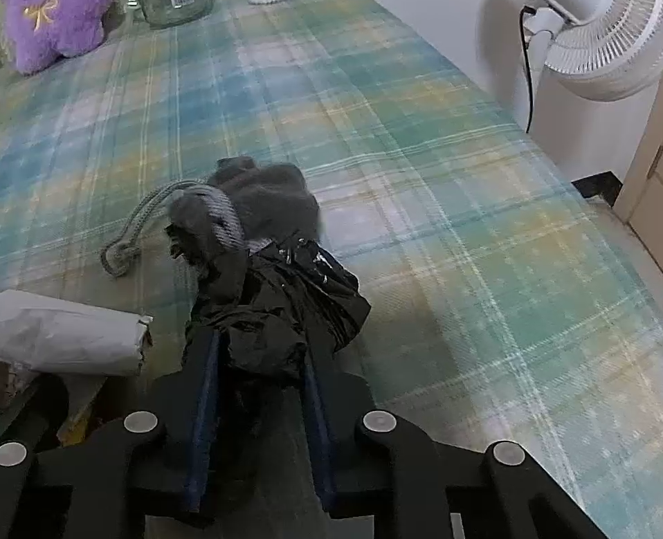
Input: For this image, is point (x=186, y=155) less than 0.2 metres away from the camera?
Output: Nope.
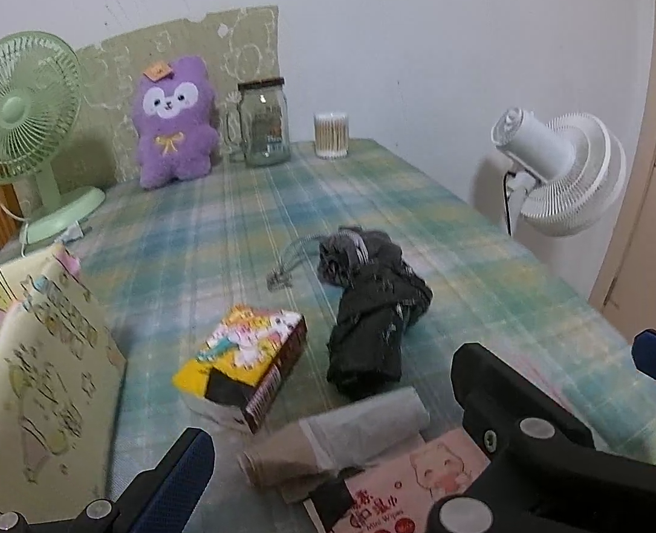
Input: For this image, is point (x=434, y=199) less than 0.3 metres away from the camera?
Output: Nope.
